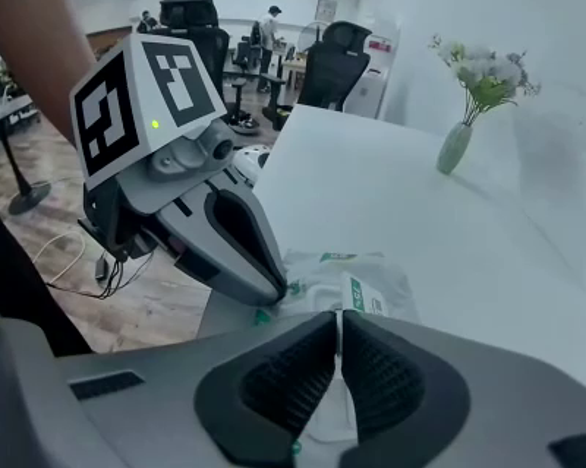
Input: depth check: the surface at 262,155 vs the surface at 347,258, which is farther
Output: My answer is the surface at 262,155.
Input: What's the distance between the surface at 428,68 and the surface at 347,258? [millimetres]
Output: Somewhere around 1456 mm.
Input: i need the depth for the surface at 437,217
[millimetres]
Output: Somewhere near 355 mm.
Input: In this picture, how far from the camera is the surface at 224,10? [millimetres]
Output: Close to 3734 mm.
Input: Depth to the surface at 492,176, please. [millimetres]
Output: 519 mm, roughly.
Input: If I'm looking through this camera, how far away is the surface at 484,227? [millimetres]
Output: Its depth is about 343 mm.
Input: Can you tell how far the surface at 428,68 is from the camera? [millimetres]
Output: 941 mm, roughly.
